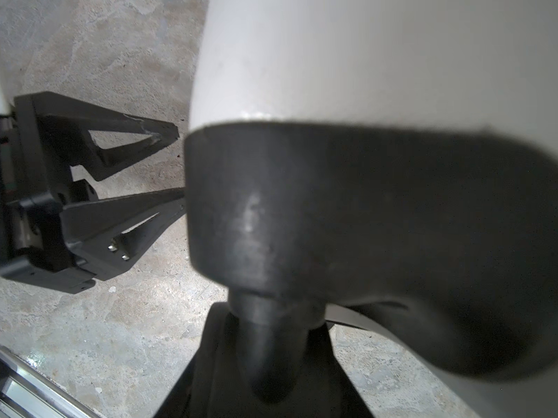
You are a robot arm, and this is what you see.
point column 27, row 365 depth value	10 inches
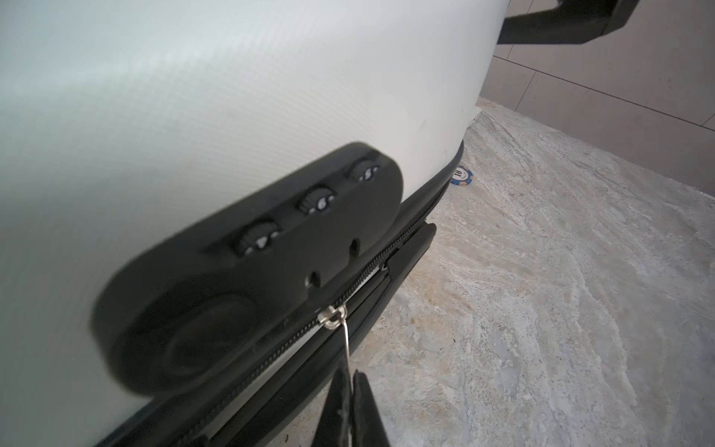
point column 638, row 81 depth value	16 inches
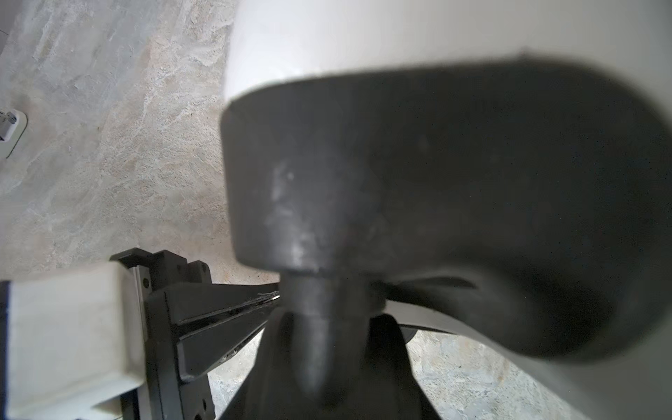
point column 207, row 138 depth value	11 inches
